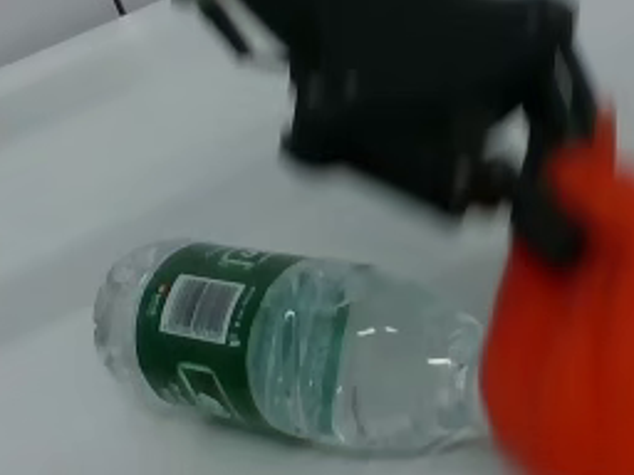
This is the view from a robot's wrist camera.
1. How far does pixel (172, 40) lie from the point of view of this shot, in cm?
Approximately 88.1 centimeters.
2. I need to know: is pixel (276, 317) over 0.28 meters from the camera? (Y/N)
Y.
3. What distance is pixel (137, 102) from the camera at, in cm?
Approximately 81.9 centimeters.
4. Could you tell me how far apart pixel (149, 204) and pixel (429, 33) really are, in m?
Approximately 0.340 meters.
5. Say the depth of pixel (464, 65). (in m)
Approximately 0.381 meters.
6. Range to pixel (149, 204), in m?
Approximately 0.708 meters.
